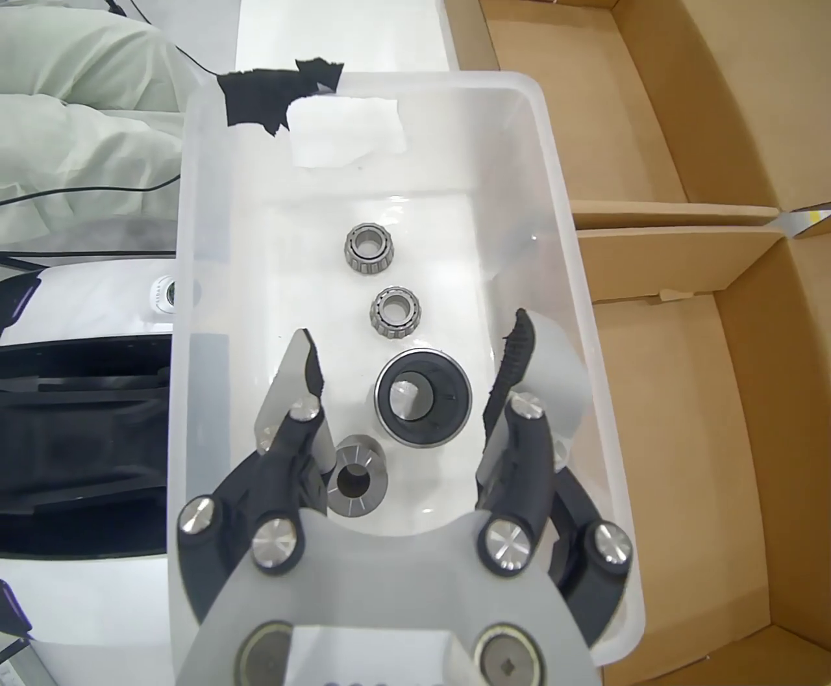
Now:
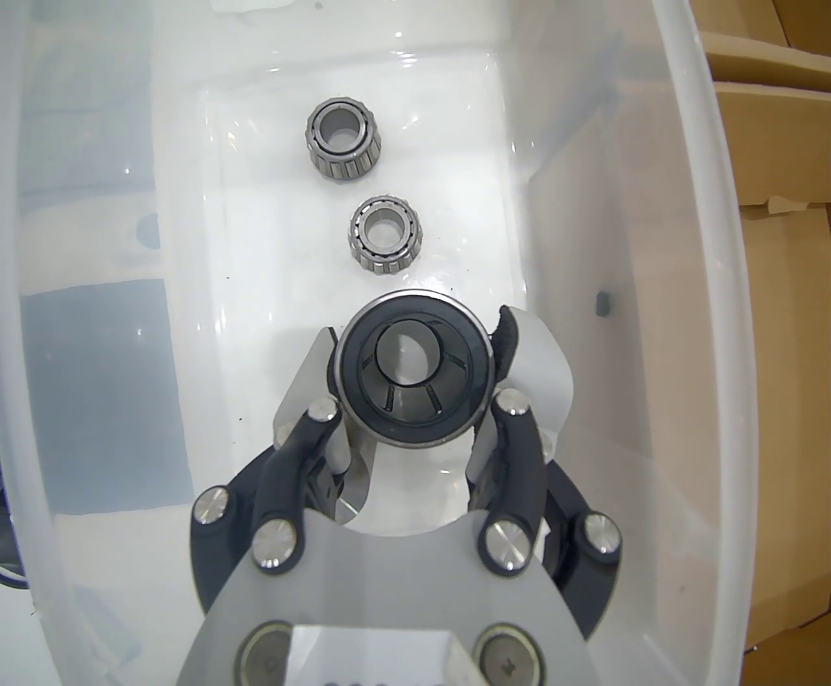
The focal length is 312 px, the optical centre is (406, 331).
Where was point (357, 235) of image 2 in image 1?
[377, 311]
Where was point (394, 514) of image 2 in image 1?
[395, 526]
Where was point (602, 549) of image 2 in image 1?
on the gripper
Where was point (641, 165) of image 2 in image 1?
[548, 282]
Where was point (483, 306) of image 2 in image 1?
[462, 363]
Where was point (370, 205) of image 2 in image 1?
[387, 292]
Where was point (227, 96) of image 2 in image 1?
[288, 213]
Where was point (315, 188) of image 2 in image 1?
[347, 278]
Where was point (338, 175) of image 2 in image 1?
[365, 271]
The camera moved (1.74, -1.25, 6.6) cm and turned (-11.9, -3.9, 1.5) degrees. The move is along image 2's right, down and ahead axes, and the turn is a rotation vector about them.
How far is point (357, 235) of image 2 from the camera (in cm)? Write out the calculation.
Same point in image 1: (377, 311)
Lens distortion: small
Corrected for the turn = (377, 311) rotated by (11.9, 3.9, -1.5) degrees = (396, 245)
Shift in x = 396 - 357 = 39 px
Pixels from centre = 396 - 406 = -10 px
Depth = (focal length * move right - pixels from centre * move ahead) / shift = (312 * 1.74 - (-10) * 6.6) / 39 = (542.88 - (-66)) / 39 = 608.88 / 39 = 15.6 cm
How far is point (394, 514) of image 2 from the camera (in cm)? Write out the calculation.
Same point in image 1: (395, 526)
Lens distortion: small
Corrected for the turn = (395, 526) rotated by (11.9, 3.9, -1.5) degrees = (420, 445)
Shift in y = 445 - 514 = -69 px
Pixels from centre = 445 - 331 = 114 px
Depth = (focal length * move down - pixels from centre * move ahead) / shift = (312 * (-1.25) - 114 * 6.6) / (-69) = (-390 - 752.4) / (-69) = -1142.4 / (-69) = 16.6 cm
